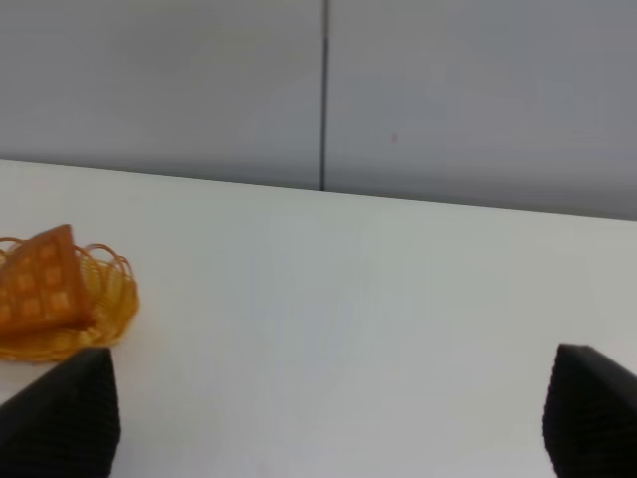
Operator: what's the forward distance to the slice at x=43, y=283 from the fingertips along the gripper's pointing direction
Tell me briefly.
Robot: 13.9 in forward.
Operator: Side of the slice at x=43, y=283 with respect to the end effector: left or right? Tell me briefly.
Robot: Going by the photo, left.
